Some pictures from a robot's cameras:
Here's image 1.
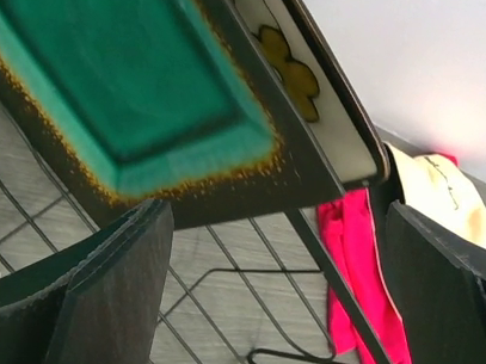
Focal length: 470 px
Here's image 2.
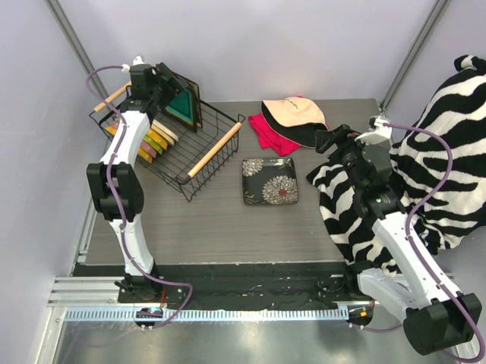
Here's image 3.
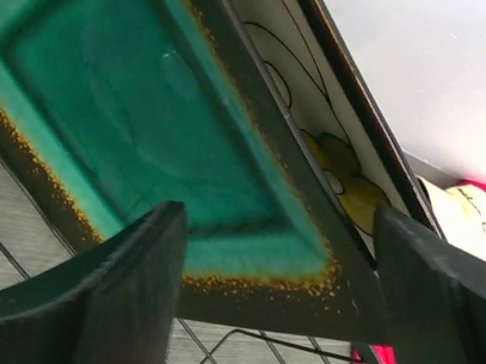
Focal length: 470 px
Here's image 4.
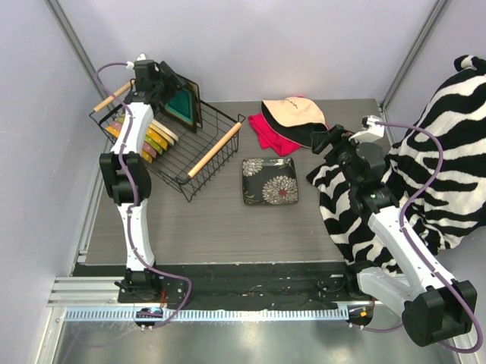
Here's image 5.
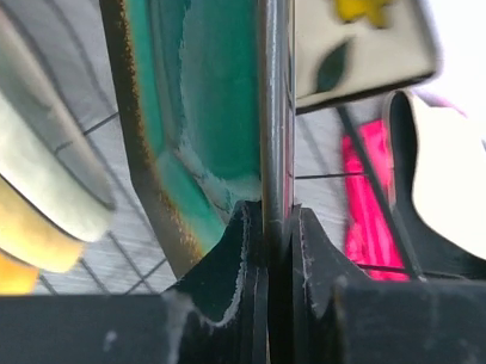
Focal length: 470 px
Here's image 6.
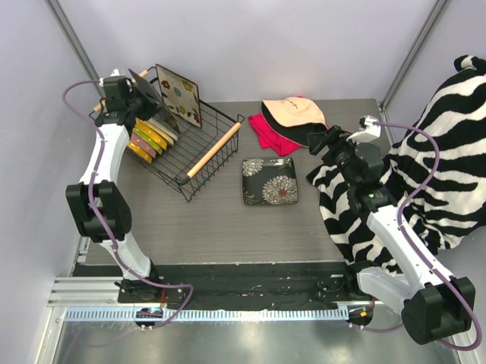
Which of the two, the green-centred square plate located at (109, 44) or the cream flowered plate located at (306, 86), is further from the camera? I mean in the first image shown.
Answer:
the green-centred square plate
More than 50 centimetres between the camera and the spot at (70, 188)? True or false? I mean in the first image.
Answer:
false
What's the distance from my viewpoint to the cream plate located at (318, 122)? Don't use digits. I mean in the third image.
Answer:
fifteen centimetres
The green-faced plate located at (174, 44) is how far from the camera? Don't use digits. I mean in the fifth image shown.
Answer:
seventeen centimetres
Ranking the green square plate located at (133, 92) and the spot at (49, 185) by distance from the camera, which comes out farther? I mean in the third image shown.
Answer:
the spot at (49, 185)
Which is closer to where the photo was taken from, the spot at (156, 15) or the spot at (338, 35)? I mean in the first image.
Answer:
the spot at (156, 15)
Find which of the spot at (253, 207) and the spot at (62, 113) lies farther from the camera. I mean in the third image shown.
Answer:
the spot at (62, 113)
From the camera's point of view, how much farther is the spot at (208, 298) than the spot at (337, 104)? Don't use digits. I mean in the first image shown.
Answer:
twenty-two centimetres
